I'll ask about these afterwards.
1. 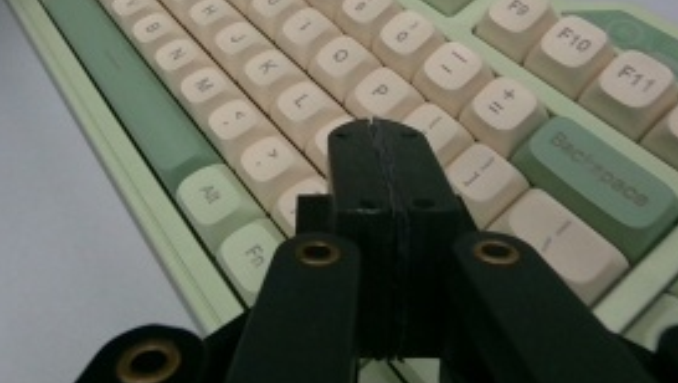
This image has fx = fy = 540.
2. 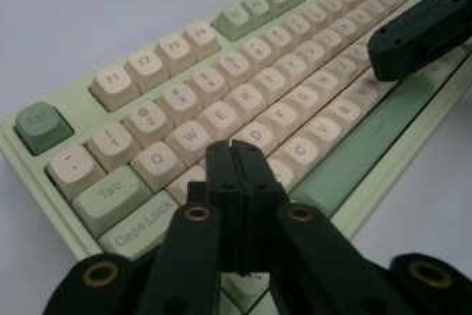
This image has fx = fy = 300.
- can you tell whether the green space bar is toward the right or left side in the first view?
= left
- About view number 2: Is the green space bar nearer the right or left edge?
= right
